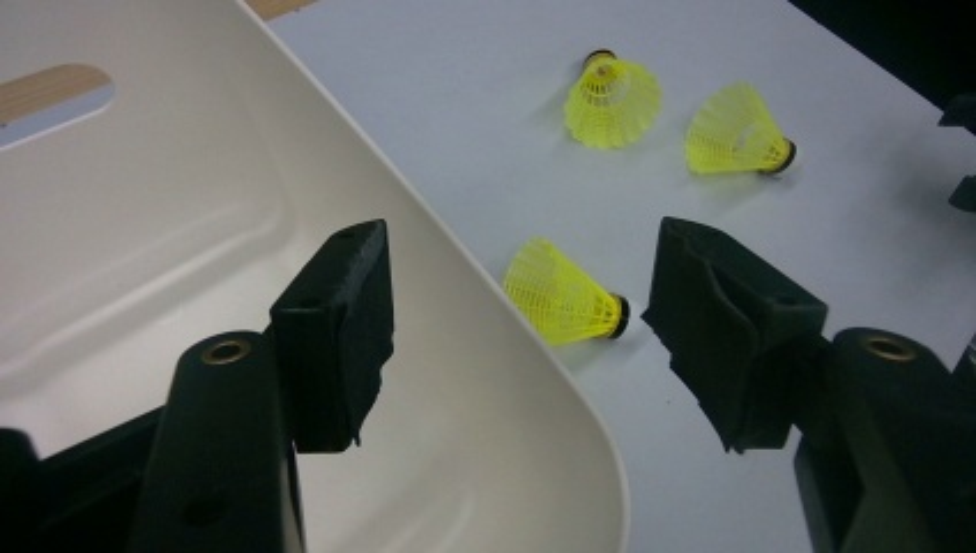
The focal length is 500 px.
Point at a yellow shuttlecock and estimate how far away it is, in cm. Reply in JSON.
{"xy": [574, 312], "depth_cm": 27.6}
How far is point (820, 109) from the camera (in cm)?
42.5
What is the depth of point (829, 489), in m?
0.066
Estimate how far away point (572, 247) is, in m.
0.327
